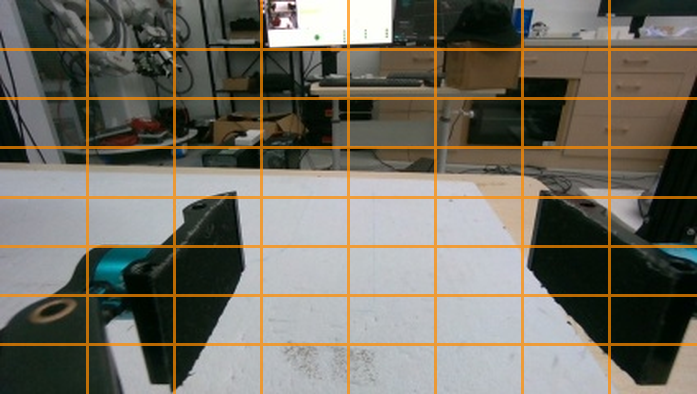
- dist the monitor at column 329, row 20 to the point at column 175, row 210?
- 1.55 metres
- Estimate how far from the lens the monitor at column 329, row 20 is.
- 1.69 metres
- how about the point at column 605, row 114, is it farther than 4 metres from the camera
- No
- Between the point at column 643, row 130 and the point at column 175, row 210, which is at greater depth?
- The point at column 643, row 130
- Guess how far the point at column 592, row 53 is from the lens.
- 2.34 metres
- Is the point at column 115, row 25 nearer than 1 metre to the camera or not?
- No
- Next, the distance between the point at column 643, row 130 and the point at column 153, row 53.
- 3.63 metres
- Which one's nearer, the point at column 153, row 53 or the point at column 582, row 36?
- The point at column 582, row 36
